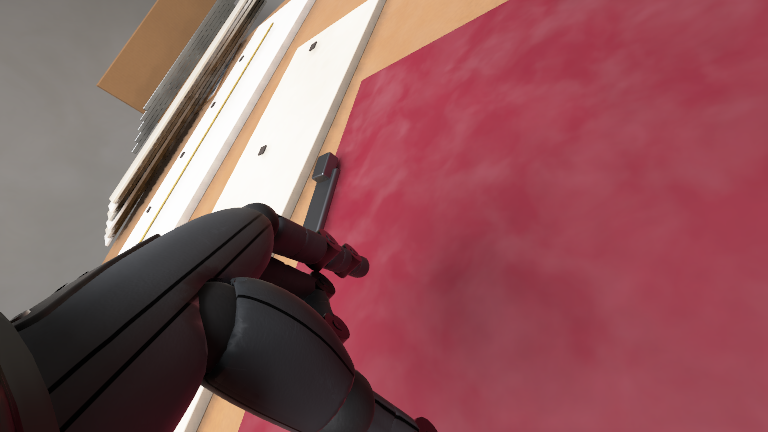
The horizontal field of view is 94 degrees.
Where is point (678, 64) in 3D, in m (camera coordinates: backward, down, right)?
(-0.194, -0.081, 0.157)

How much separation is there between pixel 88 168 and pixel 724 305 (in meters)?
2.170

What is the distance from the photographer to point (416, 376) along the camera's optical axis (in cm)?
21.1

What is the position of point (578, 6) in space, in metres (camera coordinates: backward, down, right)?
(-0.263, -0.152, 0.141)

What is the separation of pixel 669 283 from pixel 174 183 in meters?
0.962

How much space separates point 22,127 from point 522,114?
2.099 metres

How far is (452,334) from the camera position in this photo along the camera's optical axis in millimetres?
209

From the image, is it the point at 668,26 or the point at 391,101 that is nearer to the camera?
the point at 668,26

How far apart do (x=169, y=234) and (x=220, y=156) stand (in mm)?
719

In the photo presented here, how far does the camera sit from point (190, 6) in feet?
4.928

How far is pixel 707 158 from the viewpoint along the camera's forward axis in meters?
0.164

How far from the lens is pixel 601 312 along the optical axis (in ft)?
0.538

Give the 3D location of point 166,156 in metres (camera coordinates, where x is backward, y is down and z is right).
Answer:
(-1.203, -0.197, -0.721)

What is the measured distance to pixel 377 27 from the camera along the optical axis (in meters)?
0.521

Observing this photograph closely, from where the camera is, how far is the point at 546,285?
186 millimetres

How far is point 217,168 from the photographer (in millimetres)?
734

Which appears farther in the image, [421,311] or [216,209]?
[216,209]

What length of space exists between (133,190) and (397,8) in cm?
103.8

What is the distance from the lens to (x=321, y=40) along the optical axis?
627 mm

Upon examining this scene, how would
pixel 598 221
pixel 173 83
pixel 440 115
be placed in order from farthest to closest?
pixel 173 83 > pixel 440 115 > pixel 598 221

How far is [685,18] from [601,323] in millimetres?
179

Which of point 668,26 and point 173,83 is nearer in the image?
point 668,26

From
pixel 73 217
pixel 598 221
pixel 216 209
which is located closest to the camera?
pixel 598 221
